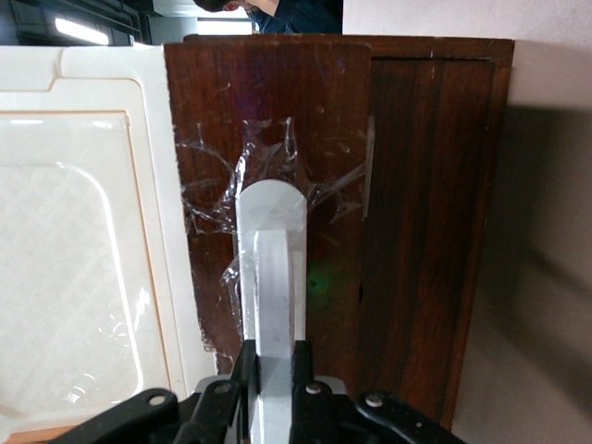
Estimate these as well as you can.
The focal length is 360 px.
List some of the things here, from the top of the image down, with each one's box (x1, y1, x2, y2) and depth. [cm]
1. dark brown wooden cabinet: [166, 36, 513, 427]; 27.7 cm
2. white glossy panel: [0, 113, 168, 421]; 27.2 cm
3. clear plastic tape: [179, 117, 368, 334]; 14.7 cm

